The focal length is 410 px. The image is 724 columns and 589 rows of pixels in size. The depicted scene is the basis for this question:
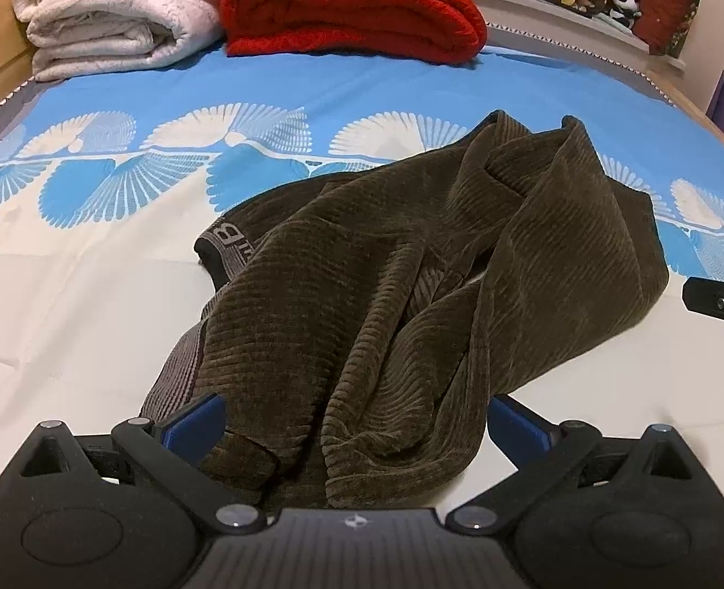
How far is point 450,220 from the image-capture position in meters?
0.436

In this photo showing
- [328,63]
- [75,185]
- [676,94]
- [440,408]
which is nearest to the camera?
[440,408]

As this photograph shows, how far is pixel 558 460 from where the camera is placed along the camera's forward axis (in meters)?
0.077

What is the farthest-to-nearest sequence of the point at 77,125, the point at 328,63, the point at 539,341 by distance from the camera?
1. the point at 328,63
2. the point at 77,125
3. the point at 539,341

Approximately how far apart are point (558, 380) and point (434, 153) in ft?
1.010

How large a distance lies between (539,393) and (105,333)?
1.365 feet

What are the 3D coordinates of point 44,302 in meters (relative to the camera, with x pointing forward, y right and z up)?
(0.352, -0.354, -0.007)

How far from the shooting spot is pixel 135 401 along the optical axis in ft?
0.996

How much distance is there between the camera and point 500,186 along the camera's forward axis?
0.437 metres

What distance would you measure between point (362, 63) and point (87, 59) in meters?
0.704

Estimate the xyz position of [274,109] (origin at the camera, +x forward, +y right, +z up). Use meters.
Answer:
(0.621, -0.147, 0.312)

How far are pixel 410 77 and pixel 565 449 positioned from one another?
82.6 cm

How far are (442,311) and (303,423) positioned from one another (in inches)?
5.60

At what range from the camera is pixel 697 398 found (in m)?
0.336

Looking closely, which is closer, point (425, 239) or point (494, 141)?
point (425, 239)

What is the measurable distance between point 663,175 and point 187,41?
1039 millimetres

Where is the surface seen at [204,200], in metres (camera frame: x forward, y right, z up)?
(0.462, -0.193, 0.116)

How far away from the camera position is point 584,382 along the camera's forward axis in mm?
346

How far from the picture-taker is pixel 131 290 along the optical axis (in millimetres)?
372

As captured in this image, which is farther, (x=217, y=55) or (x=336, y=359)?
(x=217, y=55)

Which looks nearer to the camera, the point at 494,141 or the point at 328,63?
the point at 494,141

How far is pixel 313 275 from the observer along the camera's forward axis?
11.77 inches

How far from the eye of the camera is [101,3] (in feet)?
1.937
